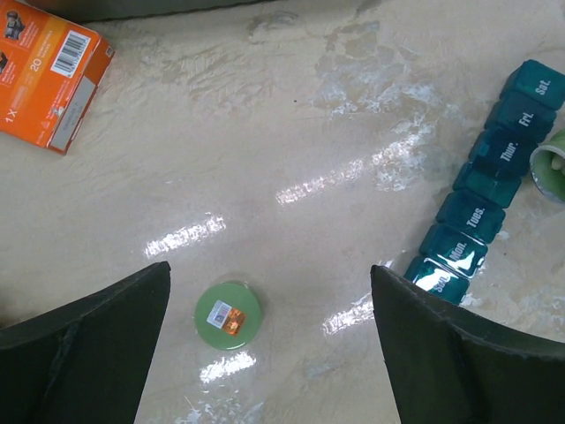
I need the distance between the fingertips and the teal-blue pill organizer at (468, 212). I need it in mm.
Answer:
It's 176mm.
